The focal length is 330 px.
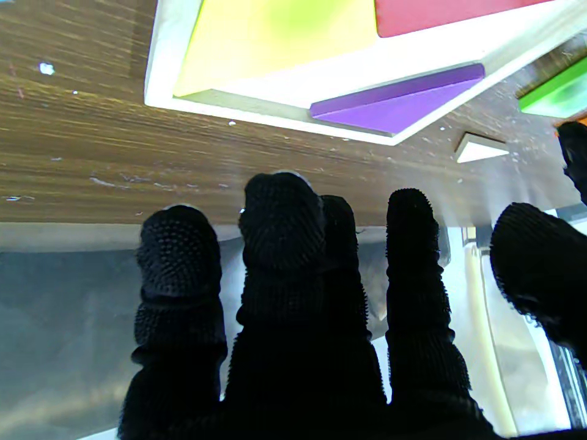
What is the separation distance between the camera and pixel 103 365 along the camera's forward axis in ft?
1.259

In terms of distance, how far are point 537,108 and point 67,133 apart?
11.42 inches

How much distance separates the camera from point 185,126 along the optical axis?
7.78 inches

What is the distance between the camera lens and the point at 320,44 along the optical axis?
0.443ft

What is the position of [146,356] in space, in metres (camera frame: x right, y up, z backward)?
(-0.038, -0.035, -0.089)

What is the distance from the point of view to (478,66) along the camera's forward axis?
16.5 centimetres

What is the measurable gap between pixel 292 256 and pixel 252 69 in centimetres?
10.9

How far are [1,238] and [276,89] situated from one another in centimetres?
33.4

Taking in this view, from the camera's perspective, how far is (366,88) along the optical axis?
0.177 metres

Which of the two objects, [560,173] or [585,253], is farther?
[560,173]

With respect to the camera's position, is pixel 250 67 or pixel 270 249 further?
pixel 250 67

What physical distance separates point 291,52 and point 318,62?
0.018 meters

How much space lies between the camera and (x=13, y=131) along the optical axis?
183 mm

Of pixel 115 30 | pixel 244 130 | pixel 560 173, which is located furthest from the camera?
pixel 560 173

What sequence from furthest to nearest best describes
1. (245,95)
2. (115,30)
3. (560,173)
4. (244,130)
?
1. (560,173)
2. (244,130)
3. (245,95)
4. (115,30)

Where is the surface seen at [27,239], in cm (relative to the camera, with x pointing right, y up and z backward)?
(-26.3, -1.9, -34.8)

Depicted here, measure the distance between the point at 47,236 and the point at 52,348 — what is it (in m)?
0.119

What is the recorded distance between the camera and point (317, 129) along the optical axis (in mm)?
209

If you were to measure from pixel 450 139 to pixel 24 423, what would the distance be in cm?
47.7

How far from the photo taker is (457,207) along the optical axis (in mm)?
528

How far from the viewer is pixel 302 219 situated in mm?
69

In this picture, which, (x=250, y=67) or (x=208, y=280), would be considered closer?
(x=208, y=280)

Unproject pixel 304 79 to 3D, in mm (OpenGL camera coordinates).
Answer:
(5, 69, -162)
